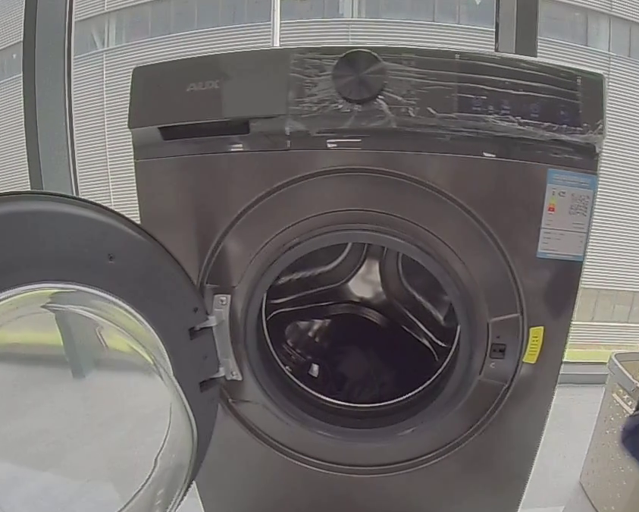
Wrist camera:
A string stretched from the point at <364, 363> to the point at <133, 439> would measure 400 mm.
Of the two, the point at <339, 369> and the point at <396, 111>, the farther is the point at <339, 369>.
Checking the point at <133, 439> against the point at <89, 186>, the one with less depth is the point at <133, 439>.
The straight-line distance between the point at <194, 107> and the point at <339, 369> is 442 mm.
